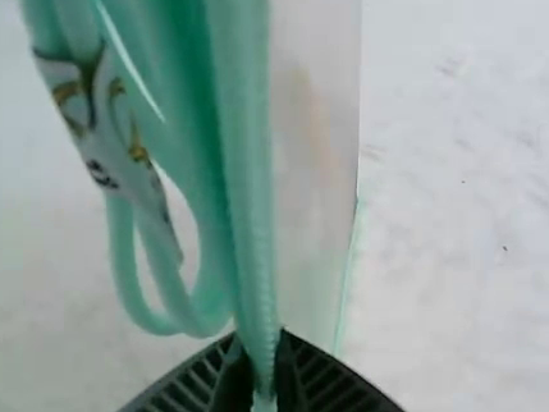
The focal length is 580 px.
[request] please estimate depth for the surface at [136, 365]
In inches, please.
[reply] 8.2in.
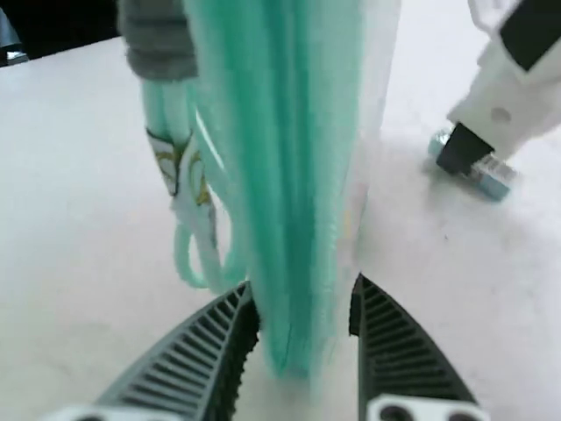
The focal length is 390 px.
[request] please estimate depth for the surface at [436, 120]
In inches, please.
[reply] 11.9in.
